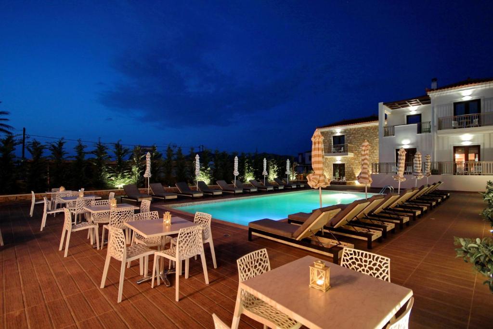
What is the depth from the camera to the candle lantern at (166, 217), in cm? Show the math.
Opposite edges: (167, 211), (166, 225)
Physical span parallel to the image plane ≈ 21.5 cm
Span in pixels = sqrt((167 - 166)^2 + (225 - 211)^2) = 14 px
Focal length ≈ 240 px
Depth = focal length * physical span / span in pixels = 240 * 21.5 / 14 = 368.6 cm
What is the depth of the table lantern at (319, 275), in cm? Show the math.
Opposite edges: (320, 260), (320, 290)
Physical span parallel to the image plane ≈ 22.2 cm
Span in pixels = 290 - 260 = 30 px
Depth = focal length * physical span / span in pixels = 240 * 22.2 / 30 = 177.6 cm
